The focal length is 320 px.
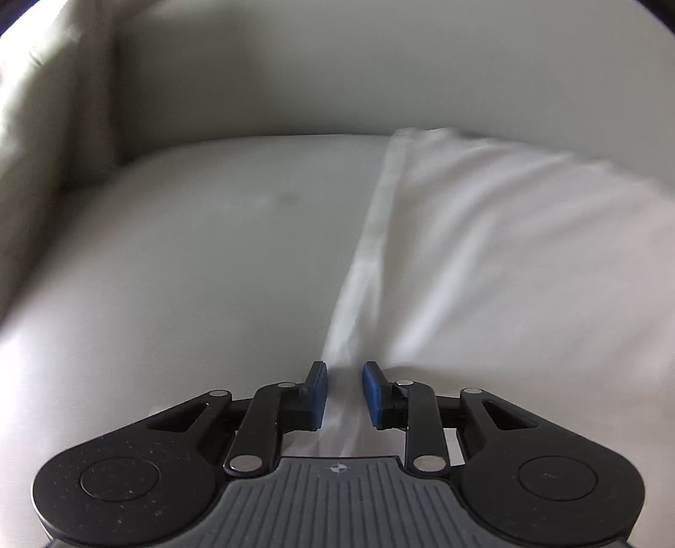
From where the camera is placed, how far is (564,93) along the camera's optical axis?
8.16 inches

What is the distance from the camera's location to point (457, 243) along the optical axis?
0.688 feet

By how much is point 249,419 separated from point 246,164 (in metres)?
0.306

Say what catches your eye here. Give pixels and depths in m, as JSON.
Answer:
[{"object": "white cloth", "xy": [485, 261], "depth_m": 0.198}, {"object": "sofa", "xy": [203, 261], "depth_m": 0.236}]

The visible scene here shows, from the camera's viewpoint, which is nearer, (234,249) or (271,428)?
(271,428)

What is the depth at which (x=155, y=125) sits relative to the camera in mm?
381

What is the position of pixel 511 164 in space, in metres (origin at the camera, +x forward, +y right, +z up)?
(0.257, 0.170, 0.131)

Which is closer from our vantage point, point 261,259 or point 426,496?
point 426,496

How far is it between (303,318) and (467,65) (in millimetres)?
289

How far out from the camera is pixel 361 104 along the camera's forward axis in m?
0.293

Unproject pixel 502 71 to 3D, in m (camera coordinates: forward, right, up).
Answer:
(0.222, 0.162, 0.225)

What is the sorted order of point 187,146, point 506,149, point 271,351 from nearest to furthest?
point 271,351 → point 506,149 → point 187,146

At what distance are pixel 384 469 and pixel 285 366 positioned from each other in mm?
122

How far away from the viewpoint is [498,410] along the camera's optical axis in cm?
8.5

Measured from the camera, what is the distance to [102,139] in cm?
39.1

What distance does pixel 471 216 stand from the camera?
22.2 centimetres

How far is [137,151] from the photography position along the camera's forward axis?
0.418 m

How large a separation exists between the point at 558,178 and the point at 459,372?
9.09 inches
